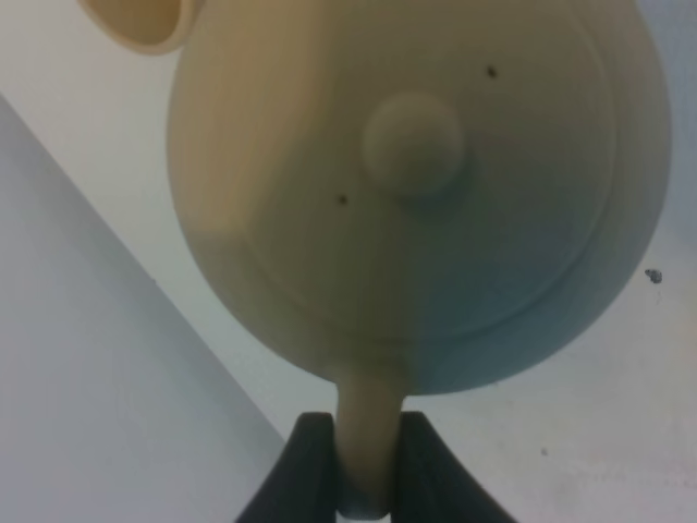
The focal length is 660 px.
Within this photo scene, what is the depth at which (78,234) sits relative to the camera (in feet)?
1.209

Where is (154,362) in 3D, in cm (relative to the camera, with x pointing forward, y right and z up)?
(39.2, -11.4, -6.1)

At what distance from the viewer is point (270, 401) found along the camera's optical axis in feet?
1.356

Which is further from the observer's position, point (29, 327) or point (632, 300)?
point (29, 327)

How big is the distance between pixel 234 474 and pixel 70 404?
0.370 ft

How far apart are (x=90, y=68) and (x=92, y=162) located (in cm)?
6.4

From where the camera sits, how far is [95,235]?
0.373m

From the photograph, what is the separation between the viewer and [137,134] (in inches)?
12.26

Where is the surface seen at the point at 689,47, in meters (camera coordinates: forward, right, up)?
(0.168, 0.086, 0.053)

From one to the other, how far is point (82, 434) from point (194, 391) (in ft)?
0.219

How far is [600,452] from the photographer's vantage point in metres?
0.282

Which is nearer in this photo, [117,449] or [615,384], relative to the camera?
[615,384]

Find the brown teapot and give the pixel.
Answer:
[414, 185]

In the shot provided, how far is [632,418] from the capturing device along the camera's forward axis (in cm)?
26.0

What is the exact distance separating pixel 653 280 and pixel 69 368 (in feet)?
0.966

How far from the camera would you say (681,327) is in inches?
8.68

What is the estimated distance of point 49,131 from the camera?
13.79 inches
